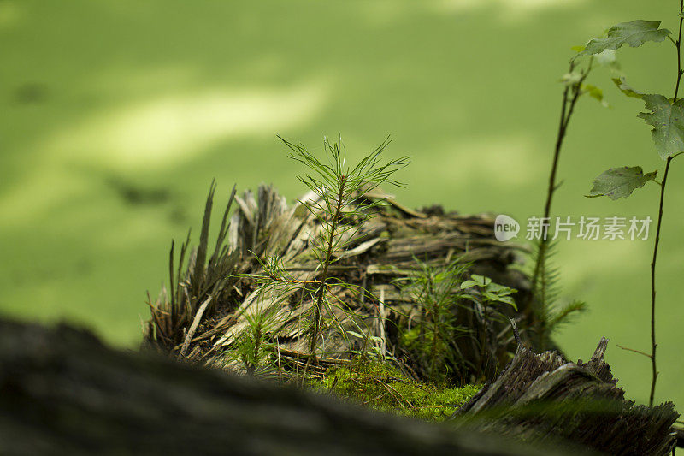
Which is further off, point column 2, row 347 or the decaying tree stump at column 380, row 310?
decaying tree stump at column 380, row 310
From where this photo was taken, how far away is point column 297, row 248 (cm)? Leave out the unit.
74.5
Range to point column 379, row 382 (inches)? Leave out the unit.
23.1
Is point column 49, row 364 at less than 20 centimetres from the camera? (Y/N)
N.
